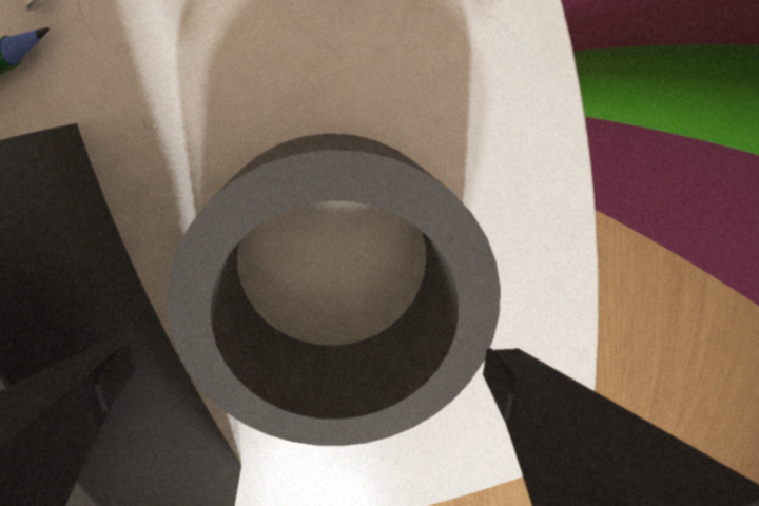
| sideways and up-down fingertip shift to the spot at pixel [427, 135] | 4 centimeters to the right, 5 centimeters up |
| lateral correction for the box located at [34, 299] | 8 centimeters to the left |
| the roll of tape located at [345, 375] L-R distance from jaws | 1 centimeter to the right |
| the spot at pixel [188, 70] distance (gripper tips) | 11 centimeters |
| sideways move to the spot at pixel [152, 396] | 6 centimeters to the left |
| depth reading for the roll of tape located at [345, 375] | 17 centimeters |
